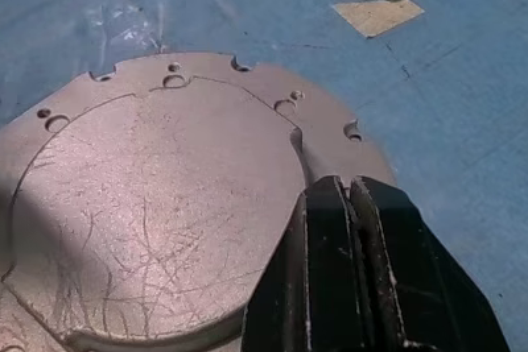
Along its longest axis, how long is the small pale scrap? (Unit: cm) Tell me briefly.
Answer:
Judging from the image, the small pale scrap is about 2.7 cm long.
